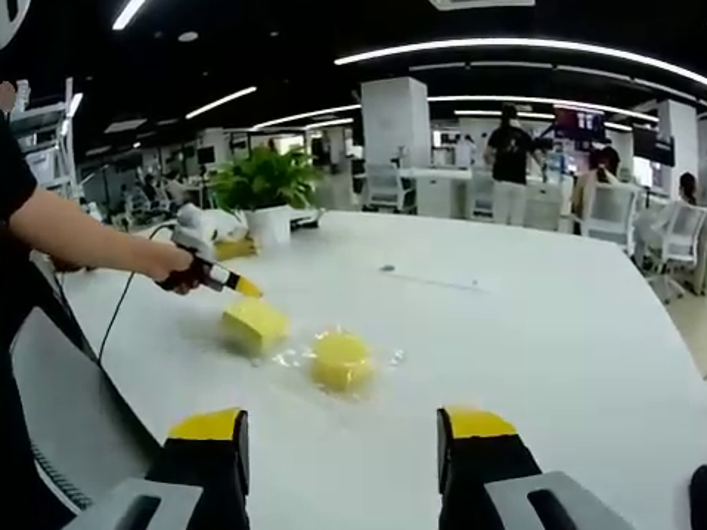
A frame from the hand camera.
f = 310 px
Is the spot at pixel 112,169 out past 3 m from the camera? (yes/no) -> Yes.
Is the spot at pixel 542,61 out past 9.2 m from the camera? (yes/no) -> No.
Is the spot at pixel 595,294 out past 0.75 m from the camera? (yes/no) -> No.
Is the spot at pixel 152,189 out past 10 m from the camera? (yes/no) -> No.
